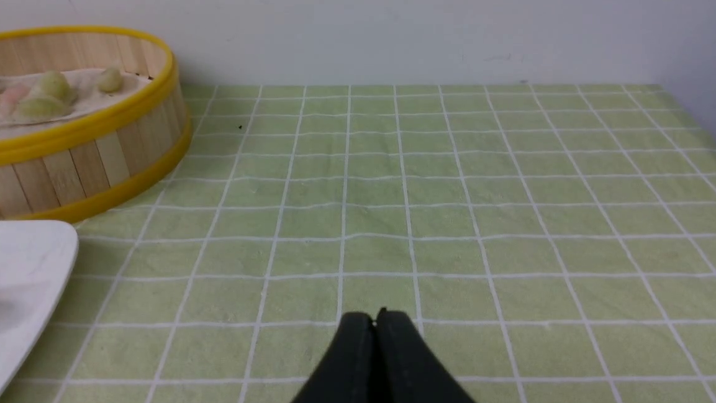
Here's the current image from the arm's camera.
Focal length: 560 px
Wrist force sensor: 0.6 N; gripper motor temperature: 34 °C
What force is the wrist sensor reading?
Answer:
The wrist force sensor reads 0.6 N.
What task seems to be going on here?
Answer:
The robot may be about to move items between the container and the white dish, though nothing is being held yet.
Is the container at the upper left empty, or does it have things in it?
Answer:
It has things in it
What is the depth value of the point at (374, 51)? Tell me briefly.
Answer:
About 58.7 centimetres from the camera.
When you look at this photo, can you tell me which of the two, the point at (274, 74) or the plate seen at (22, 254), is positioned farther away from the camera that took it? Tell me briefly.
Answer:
The point at (274, 74) is more distant.
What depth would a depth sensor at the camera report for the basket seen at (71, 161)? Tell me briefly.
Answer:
That's 39.1 centimetres.
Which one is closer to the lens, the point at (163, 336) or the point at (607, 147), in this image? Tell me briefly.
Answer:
Looks like the point at (163, 336).
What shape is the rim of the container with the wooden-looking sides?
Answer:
Rounded
